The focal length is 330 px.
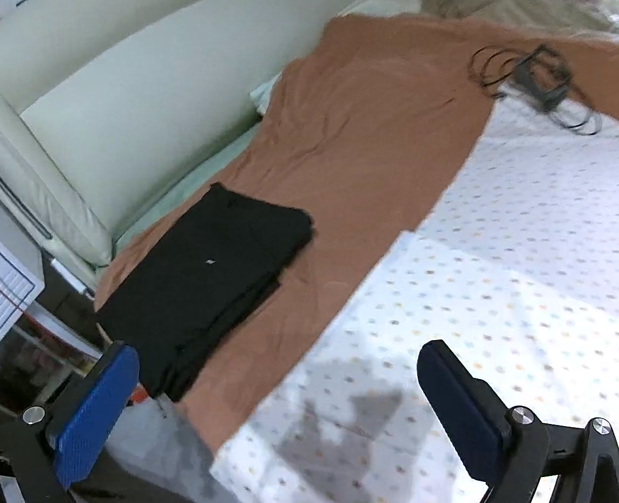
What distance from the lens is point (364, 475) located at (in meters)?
0.23

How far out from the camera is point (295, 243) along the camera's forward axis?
0.42 metres

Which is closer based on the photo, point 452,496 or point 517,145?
point 452,496

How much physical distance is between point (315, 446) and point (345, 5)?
4.199 ft

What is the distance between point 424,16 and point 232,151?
598 millimetres

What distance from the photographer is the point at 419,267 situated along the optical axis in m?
0.35

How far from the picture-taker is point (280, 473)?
0.797ft

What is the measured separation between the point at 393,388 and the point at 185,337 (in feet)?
0.78

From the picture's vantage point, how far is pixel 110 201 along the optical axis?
26.43 inches

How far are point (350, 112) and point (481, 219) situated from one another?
14.12 inches

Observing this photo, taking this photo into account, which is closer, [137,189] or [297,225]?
[297,225]

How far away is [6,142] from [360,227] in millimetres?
689

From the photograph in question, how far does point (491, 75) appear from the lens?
53.0 cm

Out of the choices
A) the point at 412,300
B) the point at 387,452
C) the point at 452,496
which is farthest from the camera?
the point at 412,300

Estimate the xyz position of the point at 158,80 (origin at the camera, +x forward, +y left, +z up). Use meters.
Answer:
(0.668, 0.355, 0.416)

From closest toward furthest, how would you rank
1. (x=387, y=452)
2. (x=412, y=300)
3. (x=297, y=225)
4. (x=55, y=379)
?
(x=387, y=452) < (x=412, y=300) < (x=297, y=225) < (x=55, y=379)

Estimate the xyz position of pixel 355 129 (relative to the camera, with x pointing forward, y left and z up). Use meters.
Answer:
(0.591, -0.089, 0.226)

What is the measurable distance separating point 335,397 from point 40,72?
2.800ft

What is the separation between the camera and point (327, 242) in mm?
427

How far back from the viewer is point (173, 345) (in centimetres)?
35.9

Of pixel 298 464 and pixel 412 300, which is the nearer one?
pixel 298 464

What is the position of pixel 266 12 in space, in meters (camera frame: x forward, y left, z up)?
(0.797, 0.108, 0.708)

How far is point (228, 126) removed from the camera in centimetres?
82.3
